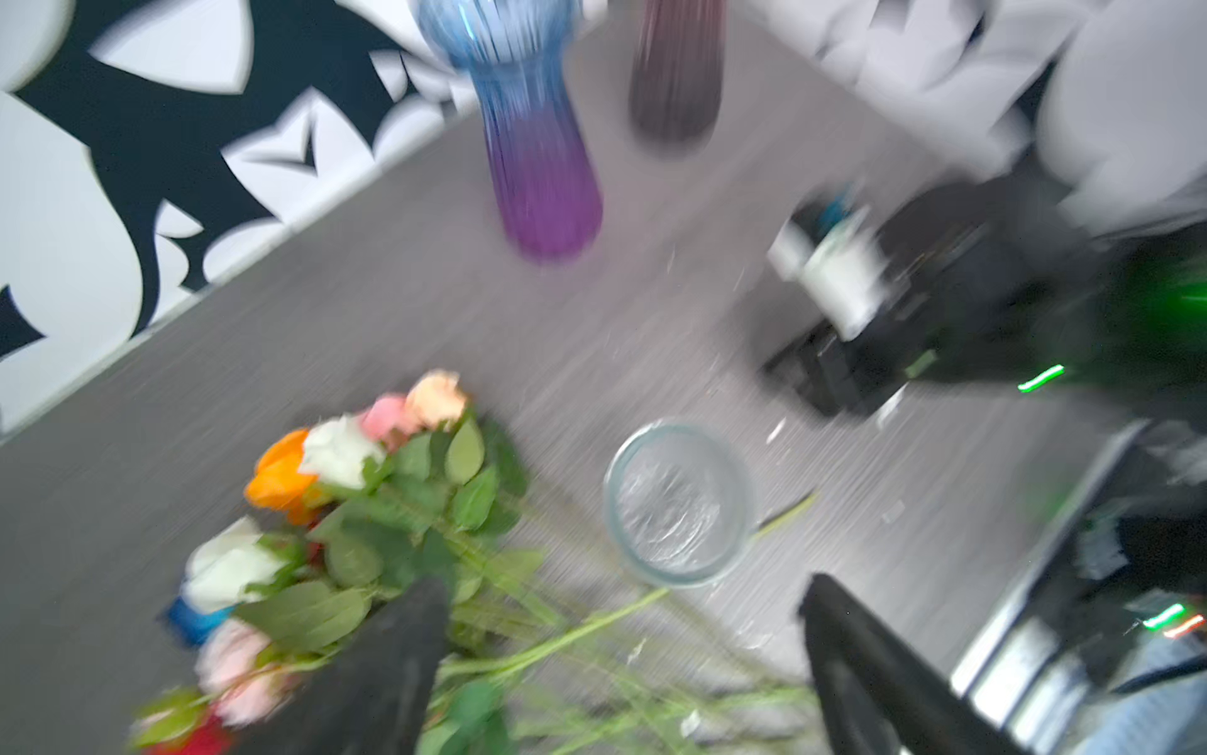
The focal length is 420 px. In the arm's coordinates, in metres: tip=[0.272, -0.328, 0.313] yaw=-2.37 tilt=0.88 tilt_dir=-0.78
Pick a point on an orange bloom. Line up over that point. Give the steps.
Orange bloom: pixel (278, 486)
Spot straight below the gripper: (621, 570)
Offset right in the image ≈ -0.273 m
Offset up in the image ≈ 0.059 m
Image right, in the arm's axes = (cos(yaw), sin(yaw)) = (cos(-2.37), sin(-2.37)) = (-0.717, -0.697)
Image up, in the arm's axes = (-sin(yaw), cos(yaw)) = (0.697, -0.717)
Move = offset right × image right + offset up × image up = -0.273 × (-0.717, -0.697) + 0.059 × (0.697, -0.717) = (0.237, 0.148) m
New position = tip + move = (0.272, -0.328) + (0.237, 0.148) = (0.509, -0.180) m
Length of the move = √(0.237² + 0.148²) = 0.279 m
Lined up before moving (within 0.02 m)? 0.279 ≥ 0.02, so no
